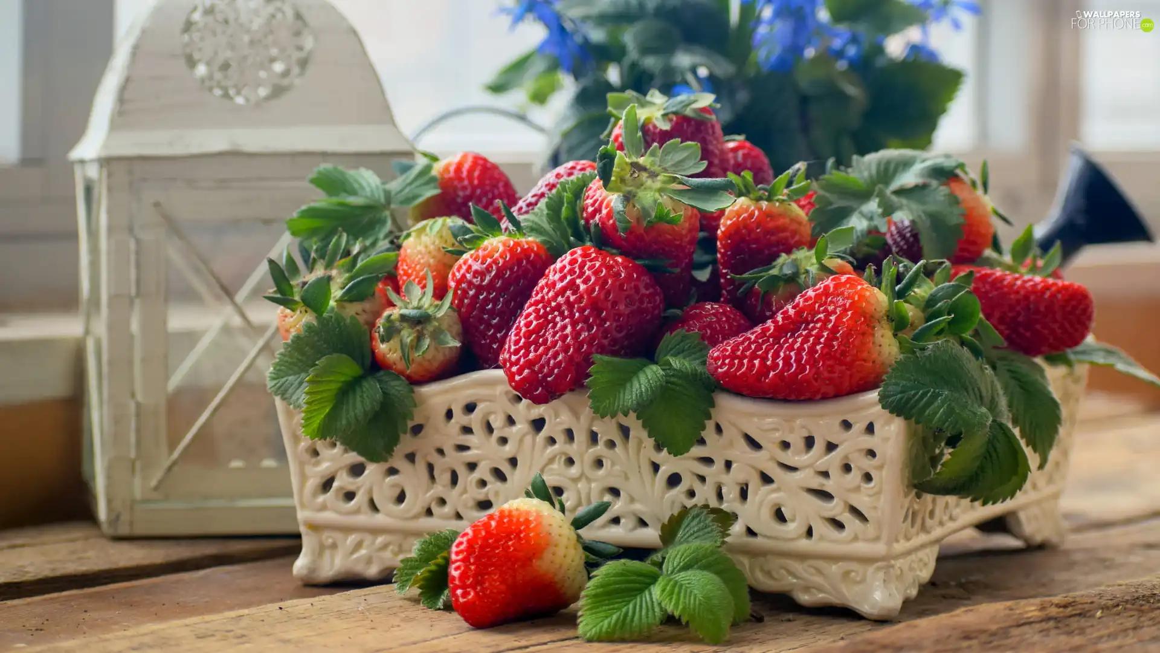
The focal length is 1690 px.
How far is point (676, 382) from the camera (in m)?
0.435
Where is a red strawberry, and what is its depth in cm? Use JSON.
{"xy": [812, 346], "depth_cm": 42.3}
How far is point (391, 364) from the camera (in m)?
0.469
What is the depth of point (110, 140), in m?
0.526
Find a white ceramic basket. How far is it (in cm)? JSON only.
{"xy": [742, 466], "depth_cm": 44.5}
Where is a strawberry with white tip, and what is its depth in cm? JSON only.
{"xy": [418, 335], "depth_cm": 46.0}
